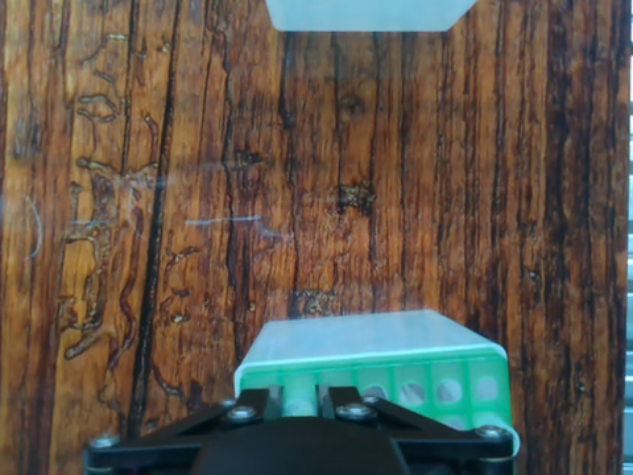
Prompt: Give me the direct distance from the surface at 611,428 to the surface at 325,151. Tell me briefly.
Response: Straight line: 27.1 cm.

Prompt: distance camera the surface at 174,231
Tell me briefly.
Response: Roughly 40.0 cm.

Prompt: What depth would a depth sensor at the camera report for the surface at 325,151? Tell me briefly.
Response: Approximately 40.0 cm.

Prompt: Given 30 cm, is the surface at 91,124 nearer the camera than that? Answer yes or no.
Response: No.

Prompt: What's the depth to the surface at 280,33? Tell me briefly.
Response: It's about 39.6 cm away.

